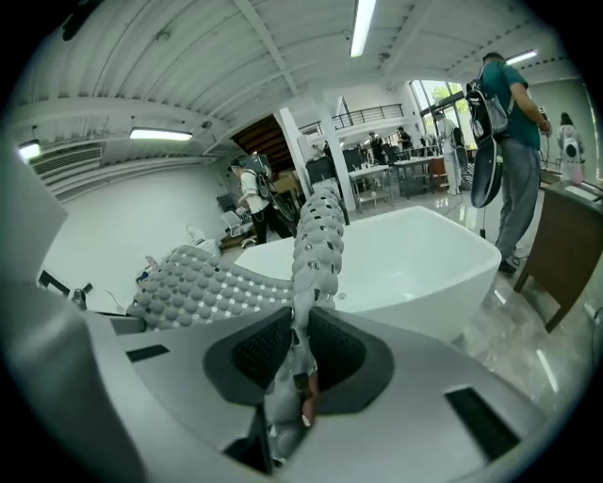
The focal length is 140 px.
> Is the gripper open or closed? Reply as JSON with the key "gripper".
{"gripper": "closed"}
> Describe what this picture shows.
A gripper holds a bumpy grey mat beside a white bathtub, with several people and desks in the large room behind it.
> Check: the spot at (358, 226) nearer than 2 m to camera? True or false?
true
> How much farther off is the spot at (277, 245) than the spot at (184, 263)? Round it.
The spot at (277, 245) is 0.8 m farther back.
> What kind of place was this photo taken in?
A large indoor workspace
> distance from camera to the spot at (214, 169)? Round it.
The depth is 4.1 m.
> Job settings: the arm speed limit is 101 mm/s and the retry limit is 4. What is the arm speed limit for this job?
The arm speed limit is 101 mm/s.
